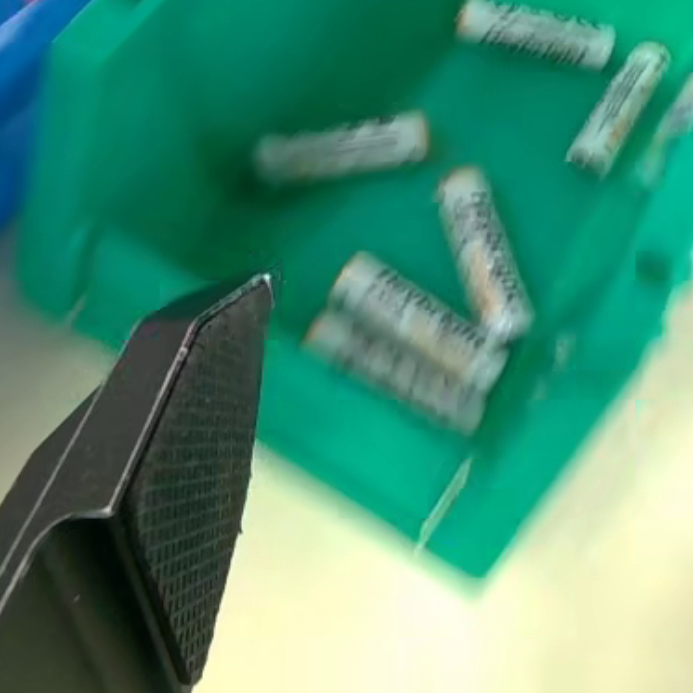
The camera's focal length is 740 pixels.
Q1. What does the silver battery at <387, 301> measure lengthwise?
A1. Around 4.8 centimeters.

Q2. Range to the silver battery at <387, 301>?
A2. Around 19.0 centimeters.

